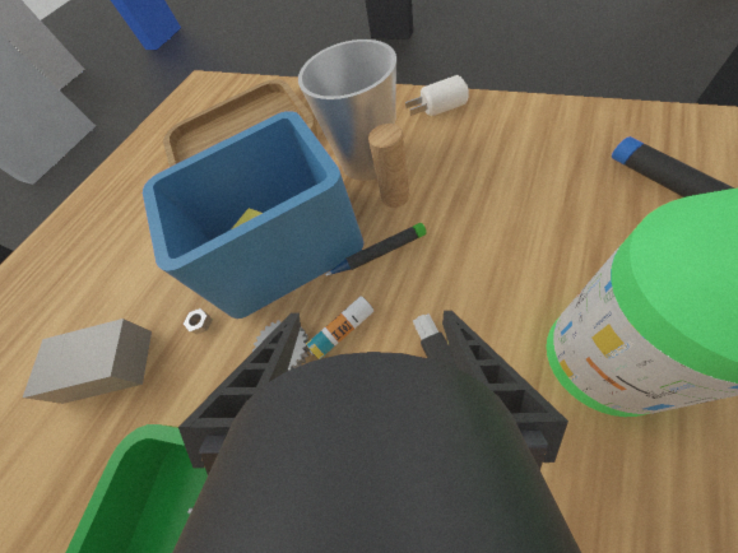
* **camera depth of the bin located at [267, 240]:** 8.0 inches.
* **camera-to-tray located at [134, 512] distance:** 7.4 inches.
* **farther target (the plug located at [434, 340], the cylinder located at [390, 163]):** The cylinder.
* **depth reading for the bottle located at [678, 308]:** 3.9 inches.
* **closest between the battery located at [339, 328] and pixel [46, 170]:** The battery located at [339, 328].
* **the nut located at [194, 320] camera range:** 10.0 inches.
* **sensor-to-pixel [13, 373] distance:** 10.5 inches.
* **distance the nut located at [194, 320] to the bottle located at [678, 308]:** 11.0 inches.
